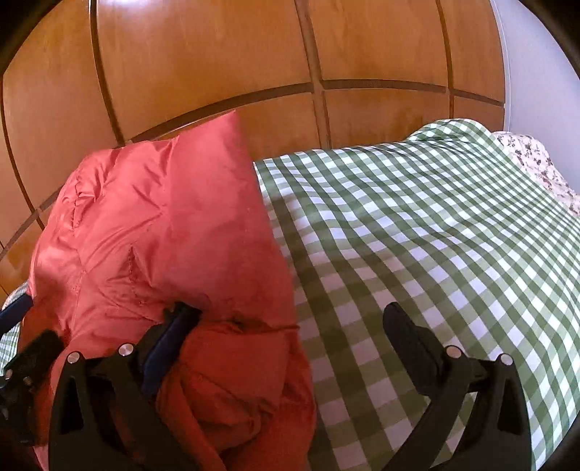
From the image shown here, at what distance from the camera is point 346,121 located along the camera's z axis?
0.40 metres

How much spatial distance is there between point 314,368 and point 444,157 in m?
0.41

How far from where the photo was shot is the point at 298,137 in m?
0.40

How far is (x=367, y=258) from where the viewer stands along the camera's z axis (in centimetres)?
18.7

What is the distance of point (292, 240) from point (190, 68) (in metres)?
0.33

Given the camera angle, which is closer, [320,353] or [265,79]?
[320,353]

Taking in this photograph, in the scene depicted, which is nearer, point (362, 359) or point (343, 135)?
point (362, 359)

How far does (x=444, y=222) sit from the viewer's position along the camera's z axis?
22.1 cm

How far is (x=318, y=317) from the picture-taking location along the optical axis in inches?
5.73

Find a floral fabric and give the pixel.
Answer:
[533, 163]

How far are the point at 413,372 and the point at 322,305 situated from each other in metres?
0.09

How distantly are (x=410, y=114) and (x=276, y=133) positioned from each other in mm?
329

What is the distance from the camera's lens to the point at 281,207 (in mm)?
252

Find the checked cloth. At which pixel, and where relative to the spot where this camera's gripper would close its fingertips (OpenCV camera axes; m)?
[417, 225], offset (0.141, -0.056, 0.089)

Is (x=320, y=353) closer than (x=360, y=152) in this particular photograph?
Yes

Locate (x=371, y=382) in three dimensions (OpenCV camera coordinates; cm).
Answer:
(4.9, 8.3, 10.8)

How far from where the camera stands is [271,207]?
256mm

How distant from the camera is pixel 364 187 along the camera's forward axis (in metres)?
0.28

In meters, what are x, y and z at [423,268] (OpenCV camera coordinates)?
(0.114, 0.022, 0.165)
